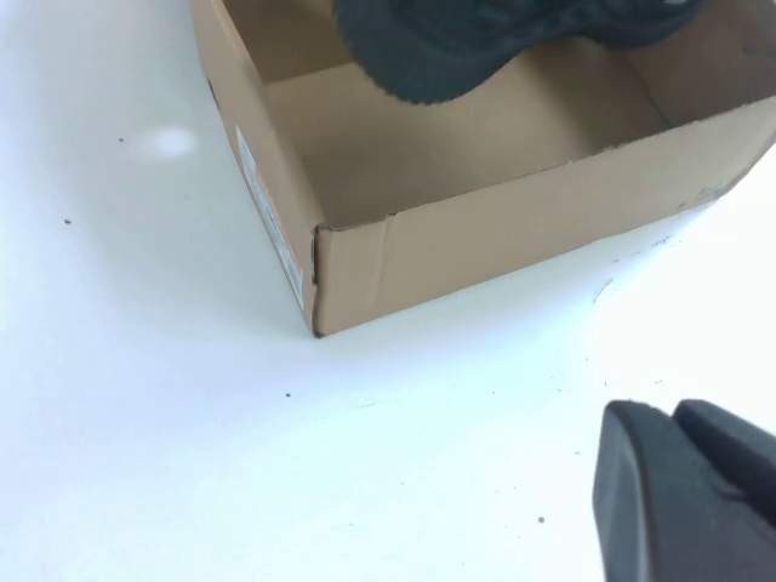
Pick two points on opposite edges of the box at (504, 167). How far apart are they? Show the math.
Physical size ~ 33.3 cm
Edge pixels: (243, 167), (751, 167)
Apparent size = 751 - 243 = 508 px
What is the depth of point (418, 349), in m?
0.454
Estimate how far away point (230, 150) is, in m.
0.509
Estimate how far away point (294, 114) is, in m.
0.519
